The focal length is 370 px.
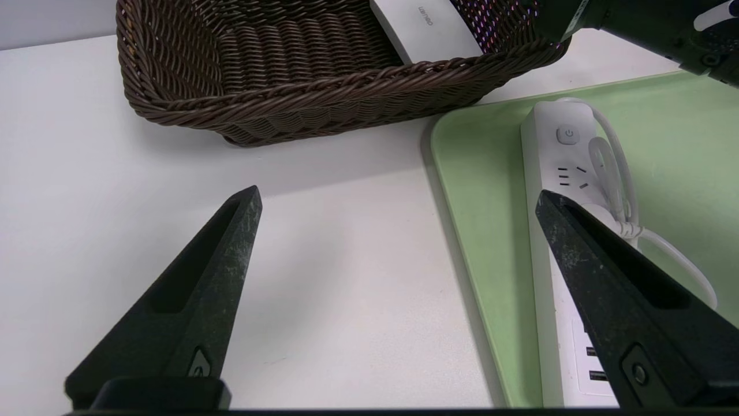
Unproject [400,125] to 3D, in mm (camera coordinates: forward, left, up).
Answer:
(338, -29, 77)

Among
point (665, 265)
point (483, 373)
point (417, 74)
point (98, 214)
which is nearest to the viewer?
point (417, 74)

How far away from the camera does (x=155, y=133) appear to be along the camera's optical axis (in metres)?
0.338

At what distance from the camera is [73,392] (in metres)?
0.060

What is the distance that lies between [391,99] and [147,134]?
0.748 ft

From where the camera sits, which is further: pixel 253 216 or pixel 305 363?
pixel 305 363

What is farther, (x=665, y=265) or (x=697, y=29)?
(x=665, y=265)

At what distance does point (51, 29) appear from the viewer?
0.368 m

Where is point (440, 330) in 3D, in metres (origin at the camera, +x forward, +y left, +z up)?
(0.271, -0.053, -0.088)

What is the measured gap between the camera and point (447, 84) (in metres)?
0.243

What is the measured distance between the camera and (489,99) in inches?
13.58

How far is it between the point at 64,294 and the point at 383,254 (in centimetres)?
24.8

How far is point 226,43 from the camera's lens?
35.7 cm

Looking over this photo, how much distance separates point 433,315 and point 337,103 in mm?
166

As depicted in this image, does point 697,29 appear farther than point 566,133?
No

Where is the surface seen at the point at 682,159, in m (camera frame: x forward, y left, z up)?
(0.319, -0.272, 0.044)

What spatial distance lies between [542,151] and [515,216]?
0.181 ft

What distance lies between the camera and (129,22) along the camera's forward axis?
0.806ft

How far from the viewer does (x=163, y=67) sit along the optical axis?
26.2cm

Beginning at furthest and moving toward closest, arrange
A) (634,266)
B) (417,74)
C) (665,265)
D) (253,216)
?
(665,265), (417,74), (253,216), (634,266)

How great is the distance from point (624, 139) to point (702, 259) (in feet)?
0.372

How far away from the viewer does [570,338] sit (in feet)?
0.779

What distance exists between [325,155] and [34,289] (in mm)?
251
